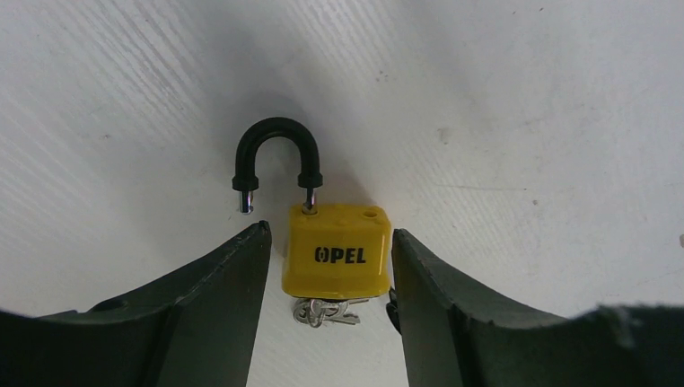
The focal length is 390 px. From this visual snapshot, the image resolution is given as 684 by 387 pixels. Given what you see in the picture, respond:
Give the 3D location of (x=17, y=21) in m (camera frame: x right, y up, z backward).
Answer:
(-0.109, 0.057, -0.128)

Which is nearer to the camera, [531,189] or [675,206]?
[531,189]

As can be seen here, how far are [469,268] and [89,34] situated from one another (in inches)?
8.16

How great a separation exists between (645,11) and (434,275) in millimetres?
167

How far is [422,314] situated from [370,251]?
2.91 inches

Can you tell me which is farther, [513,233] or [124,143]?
[513,233]

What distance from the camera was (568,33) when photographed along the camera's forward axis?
16.7 centimetres

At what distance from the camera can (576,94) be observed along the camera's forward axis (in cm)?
18.2

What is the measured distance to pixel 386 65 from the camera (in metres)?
0.16

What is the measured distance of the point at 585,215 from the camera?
219 mm

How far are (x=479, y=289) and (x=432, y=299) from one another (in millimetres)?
14

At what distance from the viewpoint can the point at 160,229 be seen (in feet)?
0.57

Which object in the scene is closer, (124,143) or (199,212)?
(124,143)

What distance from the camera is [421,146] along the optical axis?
0.18 m

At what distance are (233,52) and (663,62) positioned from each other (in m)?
0.20

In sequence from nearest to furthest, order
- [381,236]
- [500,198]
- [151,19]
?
[151,19], [381,236], [500,198]

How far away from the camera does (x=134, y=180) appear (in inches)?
6.35

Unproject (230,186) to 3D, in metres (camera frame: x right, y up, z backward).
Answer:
(-0.049, 0.003, -0.170)

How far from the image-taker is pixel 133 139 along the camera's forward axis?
15.3 centimetres

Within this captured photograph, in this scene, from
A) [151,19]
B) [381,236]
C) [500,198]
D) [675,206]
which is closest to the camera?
[151,19]

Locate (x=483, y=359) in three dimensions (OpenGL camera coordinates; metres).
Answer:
(0.019, -0.023, -0.053)

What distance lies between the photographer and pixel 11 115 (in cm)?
14.1

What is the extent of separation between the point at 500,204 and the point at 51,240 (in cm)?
21.2
